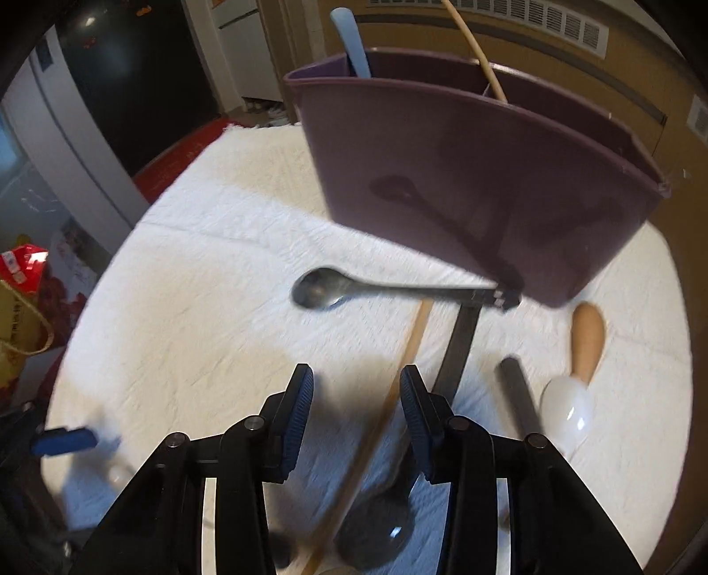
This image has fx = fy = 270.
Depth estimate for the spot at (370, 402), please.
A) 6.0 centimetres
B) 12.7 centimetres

B

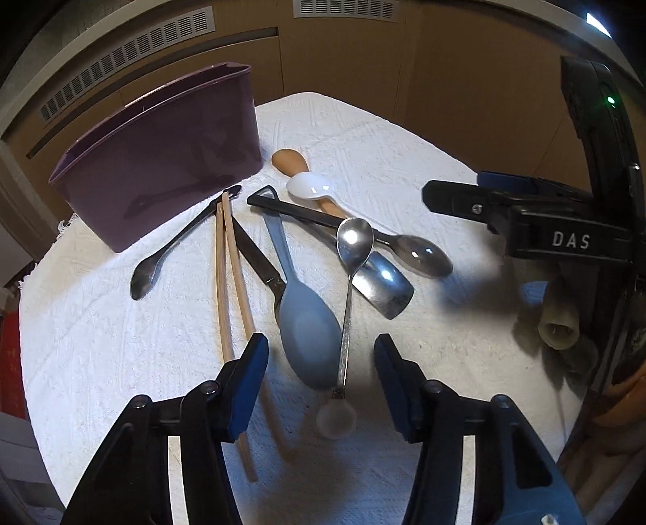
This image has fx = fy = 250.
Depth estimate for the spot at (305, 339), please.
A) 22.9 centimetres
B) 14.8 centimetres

B

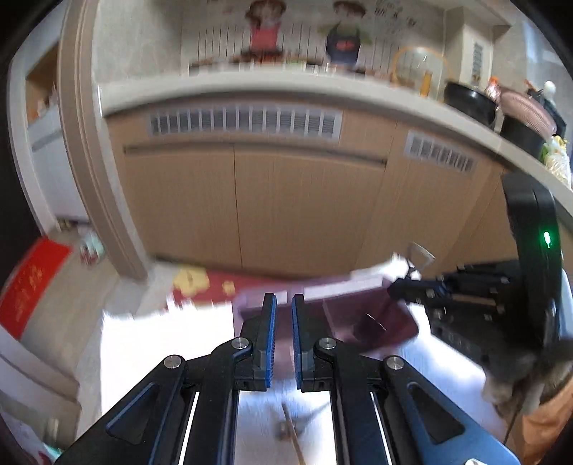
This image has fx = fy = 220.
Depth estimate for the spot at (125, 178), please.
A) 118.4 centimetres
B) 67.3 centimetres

B

